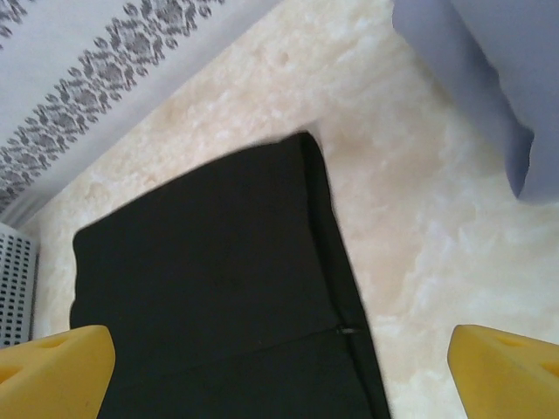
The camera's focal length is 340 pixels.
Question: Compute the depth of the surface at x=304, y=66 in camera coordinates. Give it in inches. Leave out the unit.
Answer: 13.3

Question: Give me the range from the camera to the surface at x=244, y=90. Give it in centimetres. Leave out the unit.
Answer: 38.3

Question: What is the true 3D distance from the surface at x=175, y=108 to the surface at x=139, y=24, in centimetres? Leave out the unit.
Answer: 10.3

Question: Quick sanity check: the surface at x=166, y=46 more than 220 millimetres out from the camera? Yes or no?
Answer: Yes.

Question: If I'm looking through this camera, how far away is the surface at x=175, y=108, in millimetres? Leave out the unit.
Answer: 456

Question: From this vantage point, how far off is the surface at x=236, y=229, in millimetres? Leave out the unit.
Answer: 327

